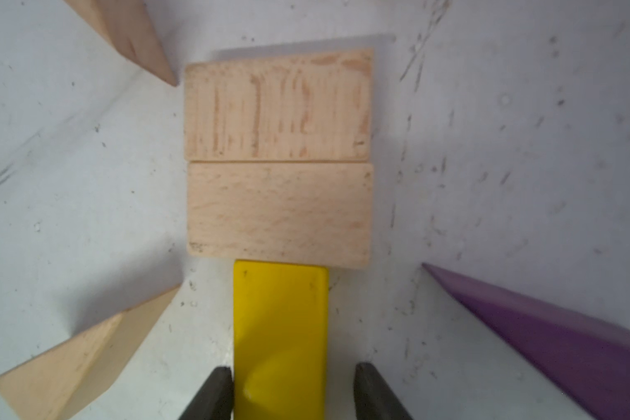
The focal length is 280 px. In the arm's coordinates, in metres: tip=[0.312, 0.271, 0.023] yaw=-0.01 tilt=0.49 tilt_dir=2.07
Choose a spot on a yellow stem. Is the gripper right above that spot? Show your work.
Yellow stem: at (280, 324)
Where the gripper would land: (292, 382)
Offset right in the image ≈ -0.003 m
Offset up in the image ≈ 0.020 m
Image right, in the arm's axes = (cos(yaw), sin(yaw)) = (cos(-0.01), sin(-0.01)) = (1.000, -0.010)
Image up, in the arm's axes = (-sin(yaw), cos(yaw)) = (0.010, 1.000)
Move = offset right · image right + offset up · image up = -0.003 · (1.000, -0.010) + 0.020 · (0.010, 1.000) = (-0.003, 0.020) m
Target = tip + move = (0.312, 0.271) + (-0.003, 0.020) = (0.309, 0.291) m
Distance to move = √((-0.003)² + 0.020²) = 0.02022 m
Lined up (within 0.02 m)? 0.02022 ≥ 0.02, so no
